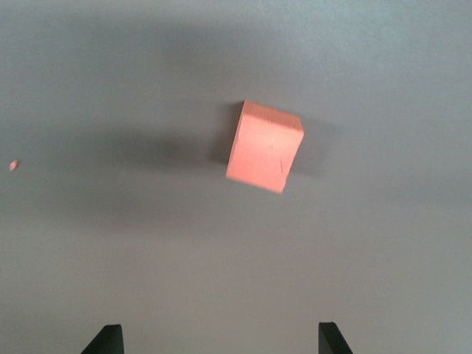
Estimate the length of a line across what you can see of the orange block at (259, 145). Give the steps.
Physical size ≈ 5.8 cm
Opposite edges: (234, 138), (294, 156)
Size in the image = √((294 - 234)² + (156 - 138)²) = 63 px
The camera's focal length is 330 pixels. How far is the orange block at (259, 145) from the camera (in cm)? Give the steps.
Distance = focal length · physical size / size in the image = 330 · 5.8 / 63 = 30.4 cm
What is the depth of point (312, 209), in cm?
40.4
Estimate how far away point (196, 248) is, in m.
0.44
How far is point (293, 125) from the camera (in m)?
0.31
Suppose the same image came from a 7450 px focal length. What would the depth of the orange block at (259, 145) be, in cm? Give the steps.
Distance = focal length · physical size / size in the image = 7450 · 5.8 / 63 = 685.9 cm
